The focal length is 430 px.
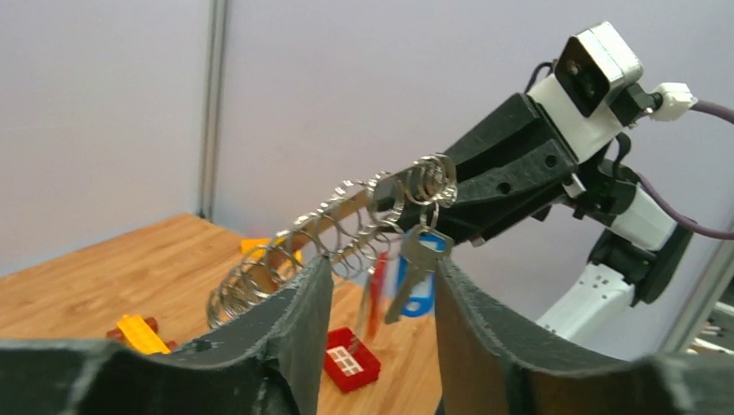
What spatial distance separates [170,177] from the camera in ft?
3.183

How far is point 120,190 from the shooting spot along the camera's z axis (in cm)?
86.6

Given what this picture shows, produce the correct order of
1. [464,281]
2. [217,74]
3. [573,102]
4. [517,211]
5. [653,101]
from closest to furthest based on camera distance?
[464,281] < [653,101] < [573,102] < [517,211] < [217,74]

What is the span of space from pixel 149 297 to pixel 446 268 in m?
0.734

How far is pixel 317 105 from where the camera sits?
897 mm

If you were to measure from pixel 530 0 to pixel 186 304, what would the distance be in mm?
756

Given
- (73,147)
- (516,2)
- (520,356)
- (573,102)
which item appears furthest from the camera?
(73,147)

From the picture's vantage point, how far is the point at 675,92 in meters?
0.241

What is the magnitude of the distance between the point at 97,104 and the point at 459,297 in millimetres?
853

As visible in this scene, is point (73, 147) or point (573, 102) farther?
point (73, 147)

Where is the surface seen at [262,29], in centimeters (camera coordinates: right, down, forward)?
(-21.5, -36.8, 90.1)

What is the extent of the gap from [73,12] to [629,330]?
1062 mm

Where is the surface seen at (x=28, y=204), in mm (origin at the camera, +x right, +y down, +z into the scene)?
(-551, -5, 722)

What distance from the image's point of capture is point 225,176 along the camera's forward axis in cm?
104.5

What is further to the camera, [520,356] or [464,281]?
[464,281]

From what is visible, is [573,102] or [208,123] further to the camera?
[208,123]

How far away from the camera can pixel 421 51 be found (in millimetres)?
778

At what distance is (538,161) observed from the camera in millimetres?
259

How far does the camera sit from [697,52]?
0.608m

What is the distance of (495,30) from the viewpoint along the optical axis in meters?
0.717

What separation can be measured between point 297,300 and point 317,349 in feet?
0.053

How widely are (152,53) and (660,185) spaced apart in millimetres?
927

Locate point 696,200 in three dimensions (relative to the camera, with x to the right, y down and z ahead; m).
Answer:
(0.519, -0.011, 0.648)
